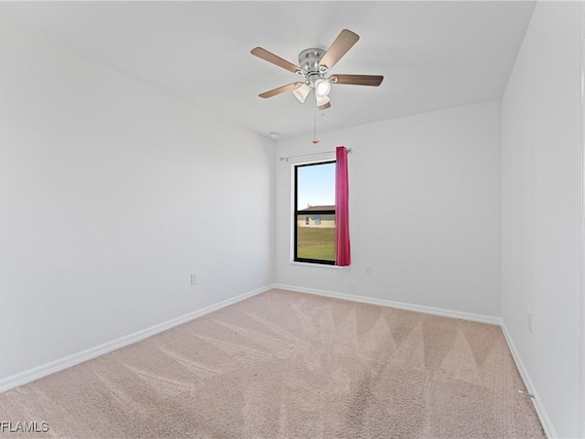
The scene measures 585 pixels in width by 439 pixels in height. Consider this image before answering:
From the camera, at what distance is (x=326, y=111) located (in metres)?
3.22

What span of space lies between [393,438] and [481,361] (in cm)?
120

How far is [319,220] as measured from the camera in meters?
4.28

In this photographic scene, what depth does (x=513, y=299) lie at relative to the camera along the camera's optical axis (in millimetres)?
2189

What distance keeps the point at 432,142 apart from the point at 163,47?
2886 millimetres

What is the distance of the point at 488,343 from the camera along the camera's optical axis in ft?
7.63

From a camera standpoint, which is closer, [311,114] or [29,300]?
[29,300]

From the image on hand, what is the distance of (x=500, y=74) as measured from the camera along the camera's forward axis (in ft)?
7.48

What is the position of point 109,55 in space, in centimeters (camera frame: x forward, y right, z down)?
(221, -144, -130)

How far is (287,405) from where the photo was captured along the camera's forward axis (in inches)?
64.5

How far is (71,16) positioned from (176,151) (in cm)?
129

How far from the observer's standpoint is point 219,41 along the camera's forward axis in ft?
6.52

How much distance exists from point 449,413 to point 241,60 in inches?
112

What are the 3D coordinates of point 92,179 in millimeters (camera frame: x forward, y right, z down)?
(2304, -1645, -330)

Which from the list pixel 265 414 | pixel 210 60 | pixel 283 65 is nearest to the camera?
pixel 265 414

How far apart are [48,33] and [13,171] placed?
3.29ft

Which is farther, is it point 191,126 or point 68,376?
point 191,126

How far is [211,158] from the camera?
3352 mm

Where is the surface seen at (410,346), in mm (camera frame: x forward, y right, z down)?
(2313, 1048, 1126)

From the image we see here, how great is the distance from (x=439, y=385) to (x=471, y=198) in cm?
205

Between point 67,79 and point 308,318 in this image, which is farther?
point 308,318

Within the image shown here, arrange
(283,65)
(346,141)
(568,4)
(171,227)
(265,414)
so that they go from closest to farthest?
(568,4), (265,414), (283,65), (171,227), (346,141)

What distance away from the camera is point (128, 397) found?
177cm
